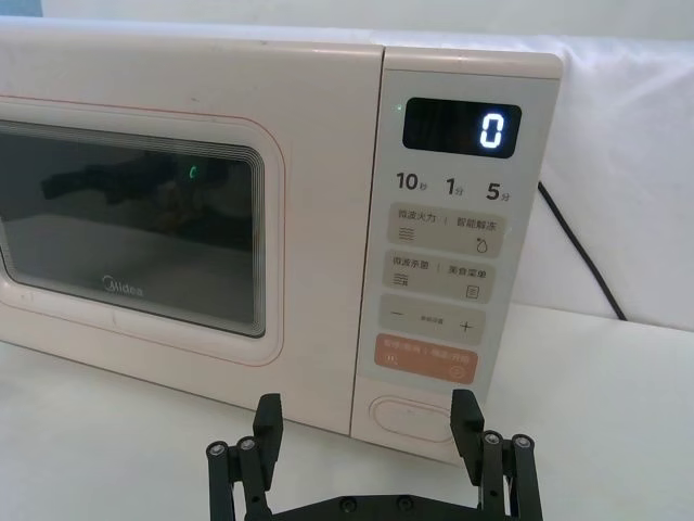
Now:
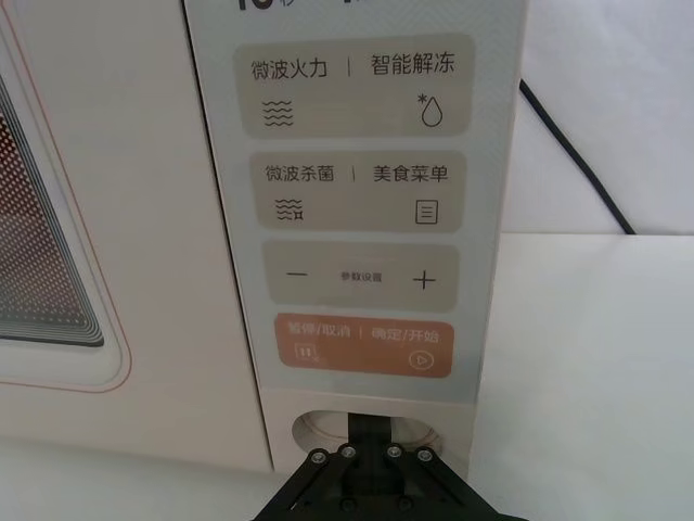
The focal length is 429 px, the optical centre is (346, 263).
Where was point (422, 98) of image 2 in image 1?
[478, 239]
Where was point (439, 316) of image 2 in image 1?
[471, 348]
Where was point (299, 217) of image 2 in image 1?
[405, 284]
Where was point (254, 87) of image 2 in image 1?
[397, 220]
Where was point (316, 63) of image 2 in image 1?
[430, 215]
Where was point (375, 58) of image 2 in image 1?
[459, 218]
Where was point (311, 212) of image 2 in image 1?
[412, 283]
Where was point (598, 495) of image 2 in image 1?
[557, 488]
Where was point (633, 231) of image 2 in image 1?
[624, 317]
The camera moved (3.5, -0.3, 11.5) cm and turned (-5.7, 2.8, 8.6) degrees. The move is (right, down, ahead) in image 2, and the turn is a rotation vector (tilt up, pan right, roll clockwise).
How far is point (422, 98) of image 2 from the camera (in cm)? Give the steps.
Match in image 1: (478, 239)
Lens distortion: small
With the camera's turn undone = (478, 239) rotated by (5.7, -2.8, -8.6) degrees = (449, 179)
Shift in y = 179 − 98 = 81 px
Pixels from centre = 179 − 263 = -84 px
Depth = (focal length × move down − pixels from centre × move ahead) / shift = (429 × (-0.3) − (-84) × 11.5) / 81 = (-128.7 − (-966)) / 81 = 837.3 / 81 = 10.3 cm
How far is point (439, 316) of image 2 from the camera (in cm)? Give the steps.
Match in image 1: (471, 348)
Lens distortion: small
With the camera's turn undone = (471, 348) rotated by (5.7, -2.8, -8.6) degrees = (455, 286)
Shift in y = 286 − 316 = -30 px
Pixels from centre = 286 − 263 = 23 px
Depth = (focal length × move down − pixels from centre × move ahead) / shift = (429 × (-0.3) − 23 × 11.5) / (-30) = (-128.7 − 264.5) / (-30) = -393.2 / (-30) = 13.1 cm
